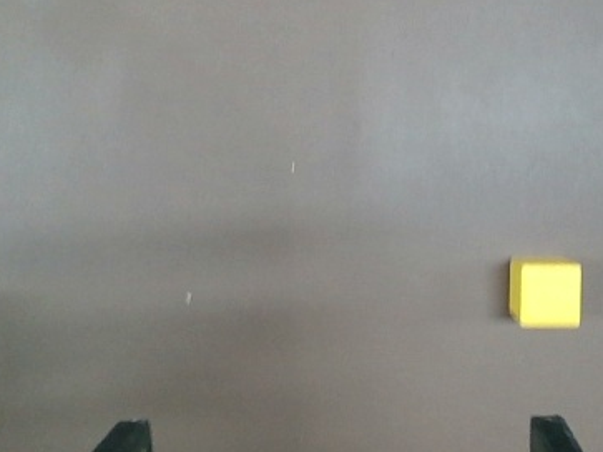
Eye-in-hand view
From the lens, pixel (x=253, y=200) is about 23 inches away.
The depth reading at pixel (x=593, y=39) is 21 inches.
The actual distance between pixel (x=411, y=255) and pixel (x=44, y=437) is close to 15 inches.
